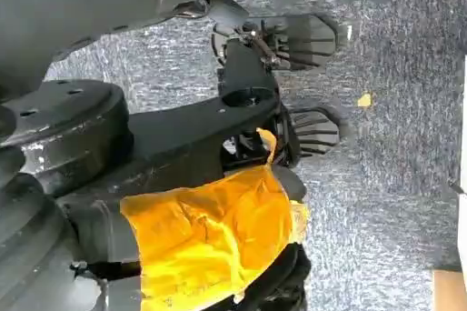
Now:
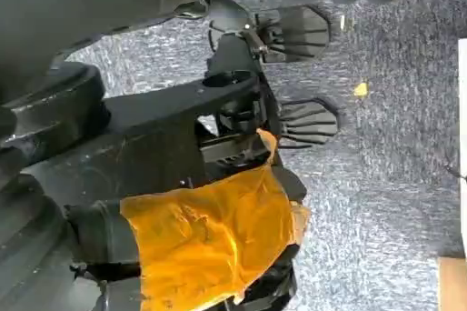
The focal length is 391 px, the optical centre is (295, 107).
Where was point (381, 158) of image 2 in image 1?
[381, 170]
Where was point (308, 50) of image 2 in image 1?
[313, 59]
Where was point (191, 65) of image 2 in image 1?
[191, 68]
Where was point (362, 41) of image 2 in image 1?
[368, 52]
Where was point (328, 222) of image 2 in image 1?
[324, 231]
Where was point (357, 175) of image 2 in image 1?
[356, 185]
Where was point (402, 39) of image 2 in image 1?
[409, 52]
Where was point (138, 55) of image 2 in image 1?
[136, 56]
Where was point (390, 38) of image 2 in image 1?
[396, 51]
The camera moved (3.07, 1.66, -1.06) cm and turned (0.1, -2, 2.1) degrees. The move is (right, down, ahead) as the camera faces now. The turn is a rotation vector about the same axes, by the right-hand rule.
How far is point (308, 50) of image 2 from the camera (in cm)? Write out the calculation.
Same point in image 1: (313, 59)
Lens distortion: small
Corrected for the turn = (313, 59) rotated by (-0.1, 2, -2.1) degrees = (325, 59)
Parallax in x = 325 - 308 = 17 px
Pixels from centre = 325 - 295 = 30 px
Depth = (focal length × move right - pixels from centre × move ahead) / parallax = (391 × 3.07 - 30 × (-1.06)) / 17 = (1200.37 - (-31.8)) / 17 = 1232.17 / 17 = 72.5 cm
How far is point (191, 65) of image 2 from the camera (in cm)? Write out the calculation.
Same point in image 1: (191, 68)
Lens distortion: small
Corrected for the turn = (191, 68) rotated by (-0.1, 2, -2.1) degrees = (204, 73)
Parallax in x = 204 - 191 = 13 px
Pixels from centre = 204 - 295 = -91 px
Depth = (focal length × move right - pixels from centre × move ahead) / parallax = (391 × 3.07 - (-91) × (-1.06)) / 13 = (1200.37 - 96.46) / 13 = 1103.91 / 13 = 84.9 cm
